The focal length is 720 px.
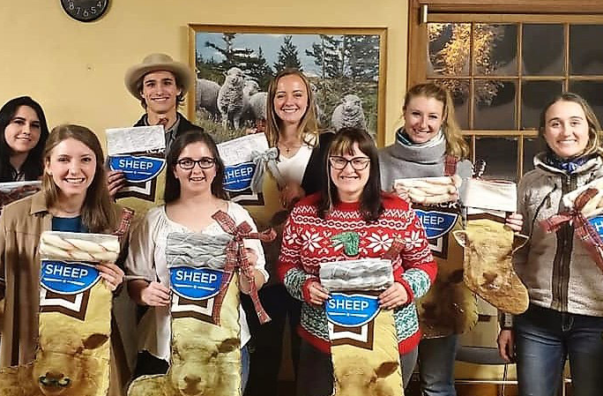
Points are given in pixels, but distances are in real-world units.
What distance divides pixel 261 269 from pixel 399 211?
1.36 feet

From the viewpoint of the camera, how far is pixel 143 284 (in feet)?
6.35

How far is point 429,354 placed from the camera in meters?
2.36

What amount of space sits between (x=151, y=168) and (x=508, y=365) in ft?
6.54

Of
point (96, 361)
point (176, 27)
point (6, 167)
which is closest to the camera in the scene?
point (96, 361)

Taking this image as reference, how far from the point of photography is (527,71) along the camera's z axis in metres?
3.29

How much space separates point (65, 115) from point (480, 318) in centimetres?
203

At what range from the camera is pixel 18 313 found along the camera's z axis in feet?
6.18

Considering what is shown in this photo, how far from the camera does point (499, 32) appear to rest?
10.7ft

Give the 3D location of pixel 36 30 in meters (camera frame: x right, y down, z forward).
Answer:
(-1.13, -0.71, 3.09)

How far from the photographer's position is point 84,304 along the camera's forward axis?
1.83 meters

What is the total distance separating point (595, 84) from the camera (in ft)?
10.9

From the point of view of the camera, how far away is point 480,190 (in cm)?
210

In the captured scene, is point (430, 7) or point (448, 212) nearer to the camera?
point (448, 212)

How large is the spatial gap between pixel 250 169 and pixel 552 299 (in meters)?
0.97

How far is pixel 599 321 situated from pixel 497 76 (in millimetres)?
1543

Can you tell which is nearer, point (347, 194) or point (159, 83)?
point (347, 194)

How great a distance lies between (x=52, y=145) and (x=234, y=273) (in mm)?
581

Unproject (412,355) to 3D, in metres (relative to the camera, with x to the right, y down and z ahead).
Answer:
(0.31, 0.45, 2.04)

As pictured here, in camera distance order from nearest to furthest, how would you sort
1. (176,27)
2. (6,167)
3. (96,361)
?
(96,361)
(6,167)
(176,27)

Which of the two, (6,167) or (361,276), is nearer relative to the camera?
(361,276)

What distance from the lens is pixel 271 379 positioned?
2.50 metres

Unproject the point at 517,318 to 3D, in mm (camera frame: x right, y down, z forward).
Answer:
(641, 360, 2152)
